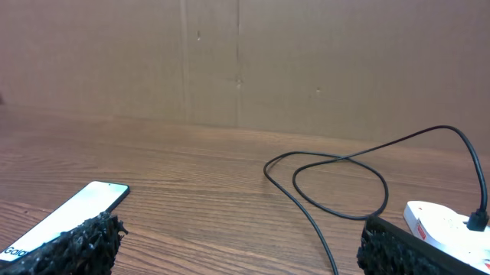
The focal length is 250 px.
Left or right of the gripper: the white strip at (x=439, y=222)? right
What distance along the pointing axis separates the jaws from the white strip at (x=439, y=222)? about 14.7cm
